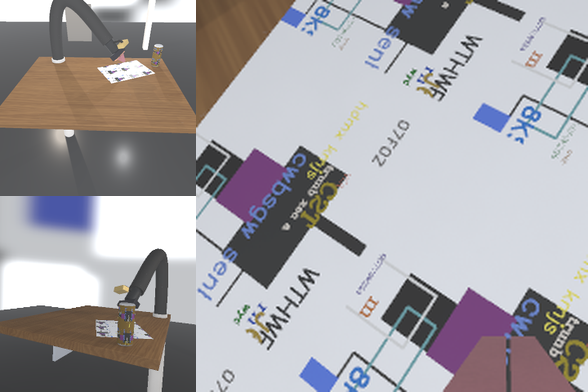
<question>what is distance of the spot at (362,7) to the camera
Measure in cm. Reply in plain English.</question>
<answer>About 21.1 centimeters.</answer>
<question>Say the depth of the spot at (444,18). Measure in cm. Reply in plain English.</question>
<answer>The depth is 19.6 centimeters.</answer>
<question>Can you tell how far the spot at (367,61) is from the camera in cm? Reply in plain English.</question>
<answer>That's 20.2 centimeters.</answer>
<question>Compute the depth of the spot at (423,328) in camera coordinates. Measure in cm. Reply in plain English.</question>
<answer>It's about 16.3 centimeters away.</answer>
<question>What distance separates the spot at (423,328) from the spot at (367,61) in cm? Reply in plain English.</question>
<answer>Roughly 9.7 centimeters in a straight line.</answer>
